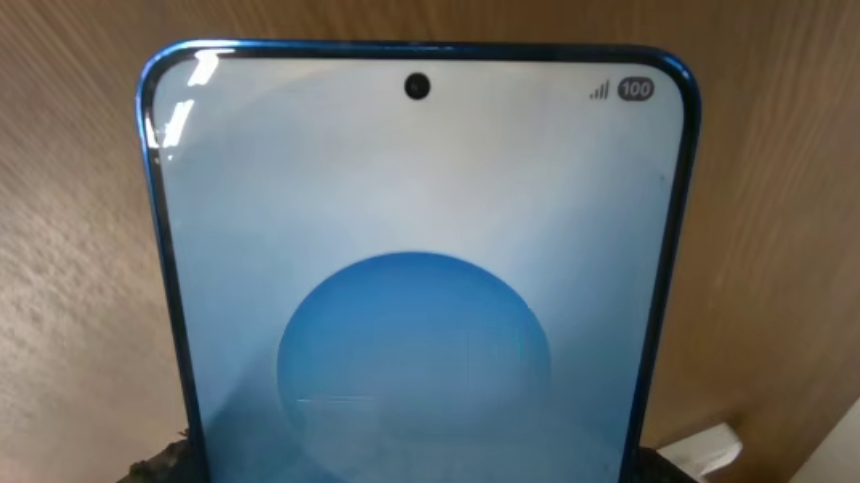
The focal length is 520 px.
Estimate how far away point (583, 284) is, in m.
0.080
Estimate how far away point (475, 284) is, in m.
0.080
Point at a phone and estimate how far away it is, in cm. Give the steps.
Location: (419, 193)
Edge pixels: (170, 307), (662, 313)
Size in the image = sqrt((662 - 170)^2 + (313 - 307)^2) = 492 px
True size ≈ 7.7 cm
Depth = focal length * true size / size in the image = 520 * 7.7 / 492 = 8.1 cm
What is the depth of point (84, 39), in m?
0.143
